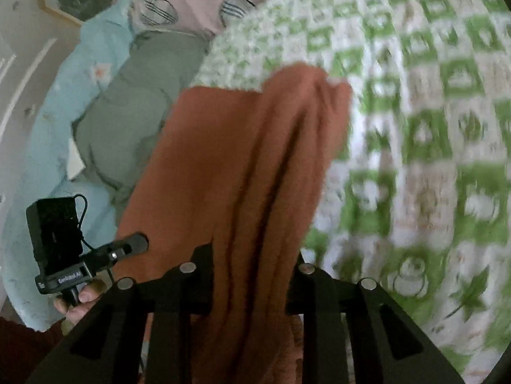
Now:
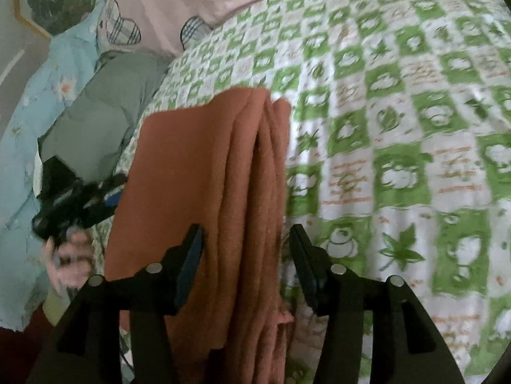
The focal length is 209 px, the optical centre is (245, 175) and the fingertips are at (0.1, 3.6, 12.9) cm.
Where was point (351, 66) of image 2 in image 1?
[422, 54]
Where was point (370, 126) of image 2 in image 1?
[451, 133]
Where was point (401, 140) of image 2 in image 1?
[486, 157]
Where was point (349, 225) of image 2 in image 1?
[423, 257]
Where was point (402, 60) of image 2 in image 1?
[477, 55]
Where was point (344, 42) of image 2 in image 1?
[410, 24]
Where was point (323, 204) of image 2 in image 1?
[396, 225]
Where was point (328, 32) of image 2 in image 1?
[390, 11]
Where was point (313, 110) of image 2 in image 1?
[382, 103]
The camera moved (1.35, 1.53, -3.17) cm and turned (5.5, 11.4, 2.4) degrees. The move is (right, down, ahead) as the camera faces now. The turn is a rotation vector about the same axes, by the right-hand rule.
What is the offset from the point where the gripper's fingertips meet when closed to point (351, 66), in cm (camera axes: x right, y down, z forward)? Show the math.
In image 1: (422, 54)
Lens distortion: too large to triangulate
Estimated depth ≈ 17.8 cm
Right of the camera ≈ 11.3 cm
Down from the camera ≈ -11.6 cm
Offset = (right, down, depth) − fingertips = (11.3, -11.6, 17.8) − (0.1, 3.6, 12.9) = (11.2, -15.2, 4.9) cm
Between the fingers? no
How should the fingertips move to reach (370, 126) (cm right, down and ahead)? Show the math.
In image 1: (451, 133)
Lens distortion: too large to triangulate
Estimated depth ≈ 13.8 cm
Right of the camera ≈ 9.7 cm
Down from the camera ≈ -3.8 cm
Offset = (right, down, depth) − fingertips = (9.7, -3.8, 13.8) − (0.1, 3.6, 12.9) = (9.6, -7.4, 0.9) cm
Between the fingers? no
